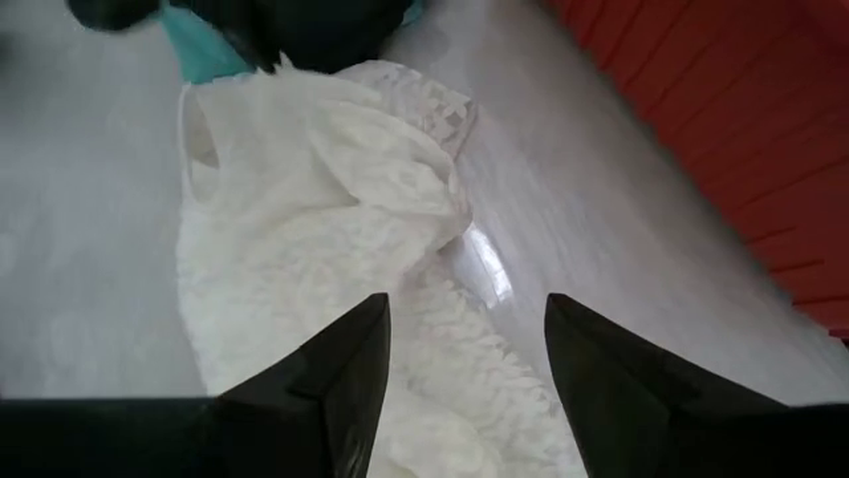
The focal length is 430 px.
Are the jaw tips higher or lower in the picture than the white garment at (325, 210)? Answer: lower
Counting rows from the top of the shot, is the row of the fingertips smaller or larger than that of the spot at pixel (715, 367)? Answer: smaller
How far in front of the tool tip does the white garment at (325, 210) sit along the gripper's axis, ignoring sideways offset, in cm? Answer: 30.6
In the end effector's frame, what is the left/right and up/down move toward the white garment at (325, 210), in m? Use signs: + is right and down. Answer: -0.109, 0.064
